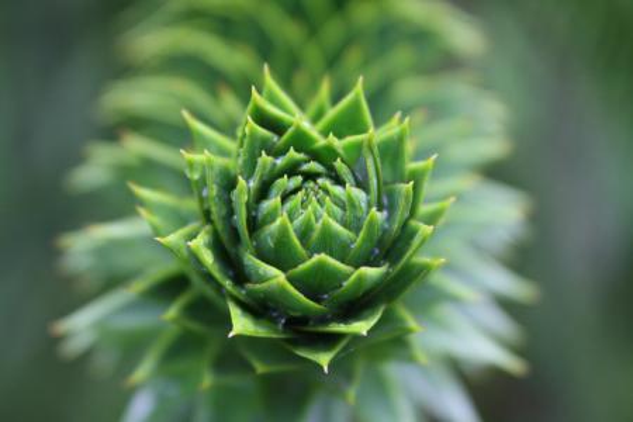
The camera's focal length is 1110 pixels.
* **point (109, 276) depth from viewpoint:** 309 mm
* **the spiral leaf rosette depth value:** 242 mm
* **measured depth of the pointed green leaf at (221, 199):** 251 mm
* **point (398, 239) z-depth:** 253 mm
